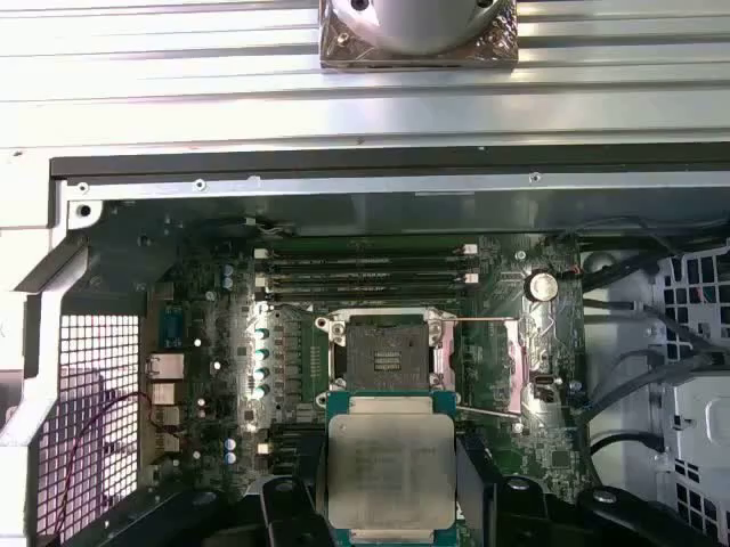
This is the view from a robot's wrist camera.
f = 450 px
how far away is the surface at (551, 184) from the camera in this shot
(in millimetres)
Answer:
About 184 mm.
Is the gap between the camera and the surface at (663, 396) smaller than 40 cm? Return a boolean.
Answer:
True
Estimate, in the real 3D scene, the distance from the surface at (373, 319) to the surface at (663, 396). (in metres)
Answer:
My estimate is 0.181 m.
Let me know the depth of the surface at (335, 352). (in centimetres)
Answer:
Somewhere near 32.4 cm.
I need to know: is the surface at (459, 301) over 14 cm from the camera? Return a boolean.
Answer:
True
